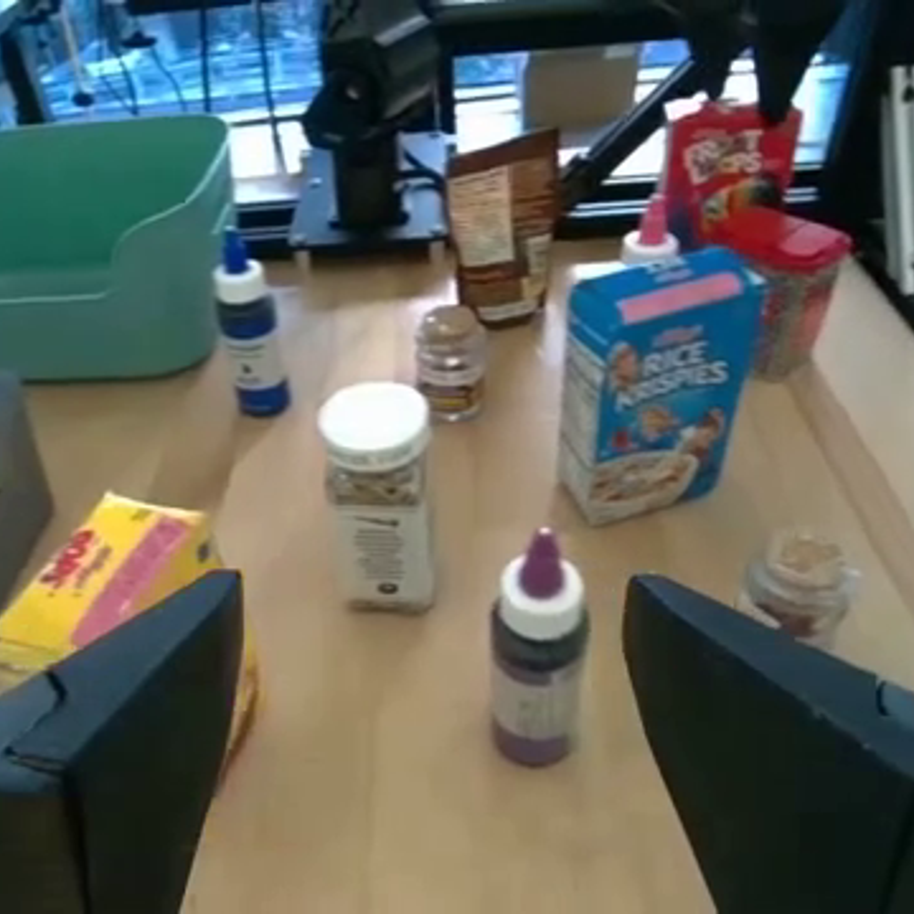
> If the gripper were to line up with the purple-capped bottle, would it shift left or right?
For the purple-capped bottle, it's right.
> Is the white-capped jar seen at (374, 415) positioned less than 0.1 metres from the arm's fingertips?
no
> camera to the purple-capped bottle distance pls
Depth: 0.277 metres.
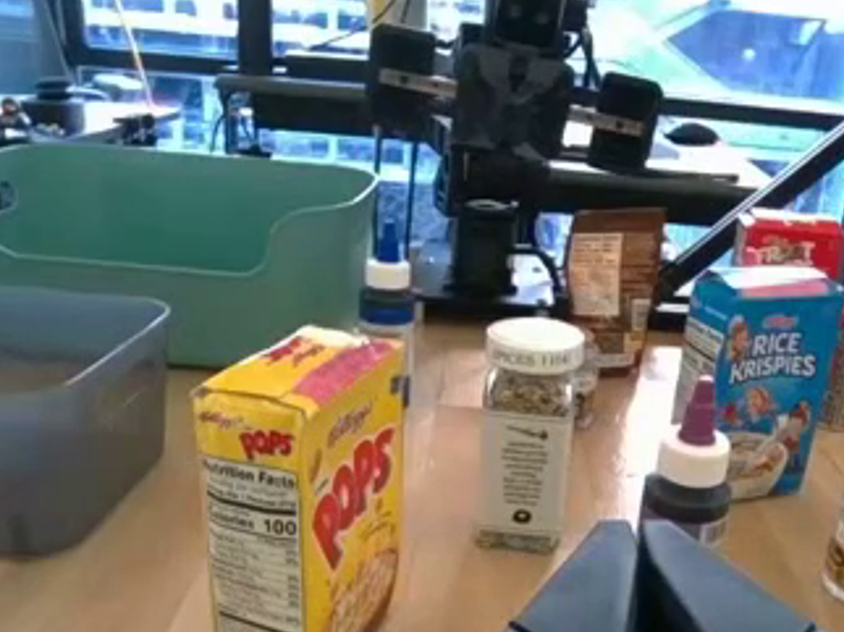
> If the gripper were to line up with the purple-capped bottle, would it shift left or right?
For the purple-capped bottle, it's right.
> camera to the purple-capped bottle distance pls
Depth: 0.328 metres.
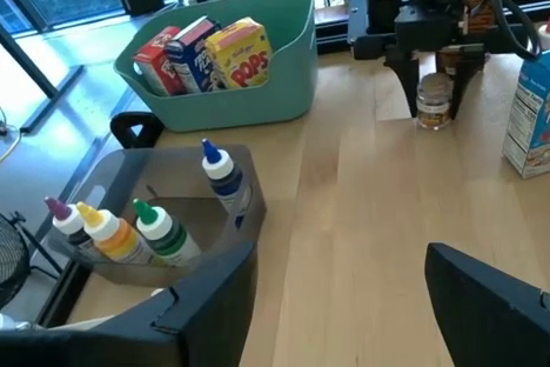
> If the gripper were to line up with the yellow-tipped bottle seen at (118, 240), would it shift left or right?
For the yellow-tipped bottle seen at (118, 240), it's left.
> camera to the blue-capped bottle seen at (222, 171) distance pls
Depth: 0.374 metres.
